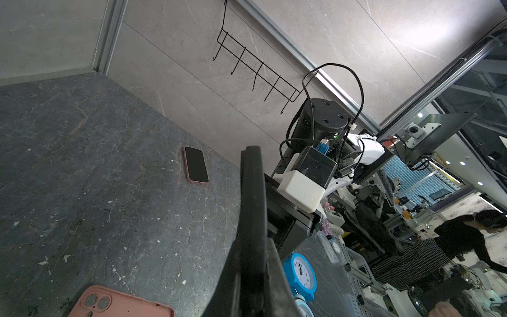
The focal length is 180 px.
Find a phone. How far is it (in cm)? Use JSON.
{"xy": [192, 154], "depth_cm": 64.2}
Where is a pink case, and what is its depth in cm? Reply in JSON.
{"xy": [122, 304], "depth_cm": 29.1}
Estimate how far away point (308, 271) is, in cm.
56.9
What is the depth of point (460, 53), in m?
0.59
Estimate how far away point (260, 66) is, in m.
0.65
